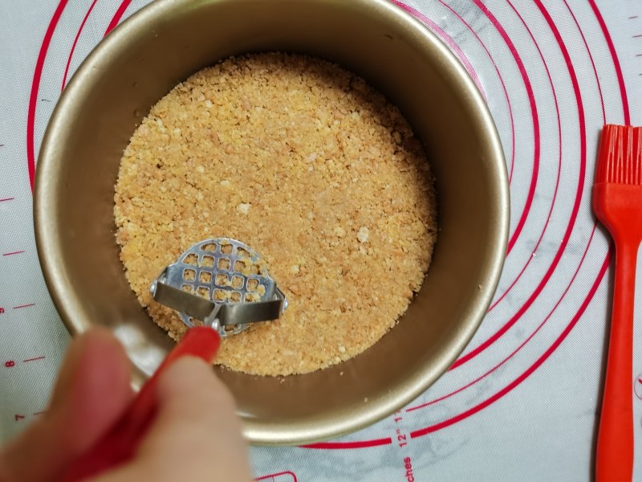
(1) Could you tell me the width of the masher metal plate (mm)? Number only.
Solution: 52
(2) To pick up the biscuit crumb, how wide is it across (mm)? Number only.
Solution: 156
(3) How much distance separates the camera from the masher metal plate (mm)? Number only.
Solution: 333
